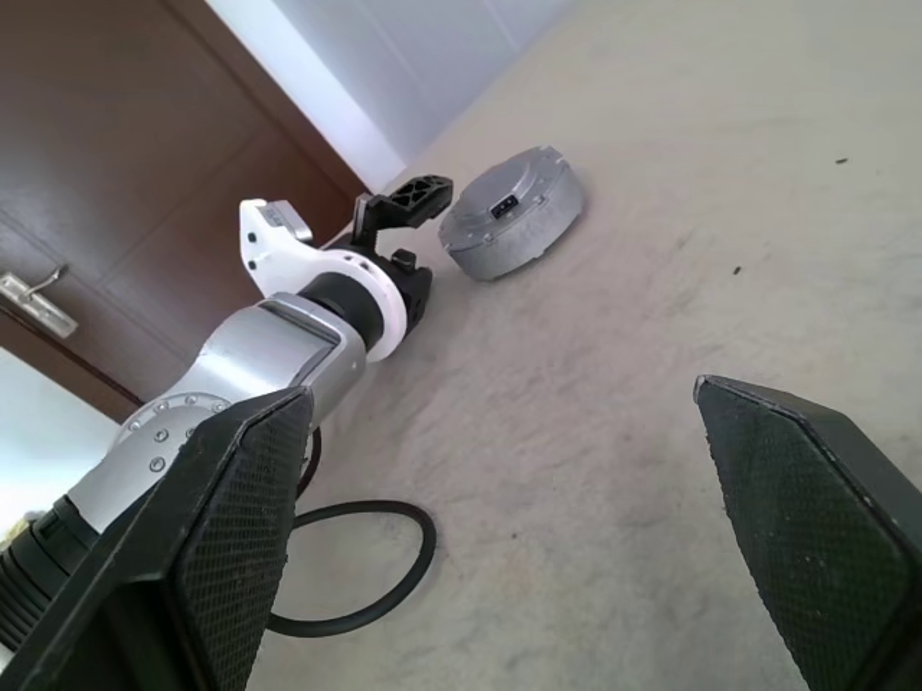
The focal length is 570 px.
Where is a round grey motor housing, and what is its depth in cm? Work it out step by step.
Position in the image: (510, 215)
Edges: (450, 255), (574, 173)
Size in the image = sqrt((574 - 450)^2 + (255 - 173)^2) = 149 px
Physical size: about 8.4 cm
Depth = focal length * physical size / size in the image = 570 * 8.4 / 149 = 32.1 cm
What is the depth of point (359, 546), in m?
0.260
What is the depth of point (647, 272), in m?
0.254
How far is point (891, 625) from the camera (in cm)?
5.8
